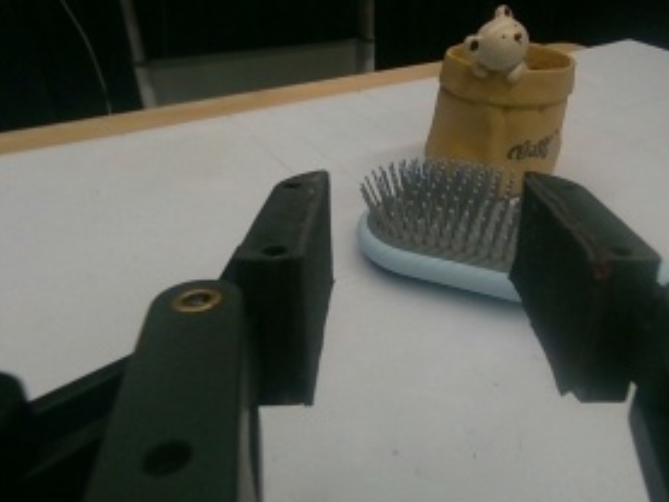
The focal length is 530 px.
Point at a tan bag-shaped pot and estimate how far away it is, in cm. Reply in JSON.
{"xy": [496, 126], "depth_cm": 28.8}
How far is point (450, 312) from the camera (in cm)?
23.5
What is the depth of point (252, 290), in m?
0.081
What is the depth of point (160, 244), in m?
0.268
